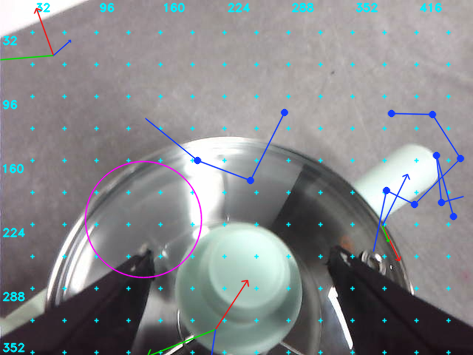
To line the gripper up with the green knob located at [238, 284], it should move 2 mm left and 0 mm down.
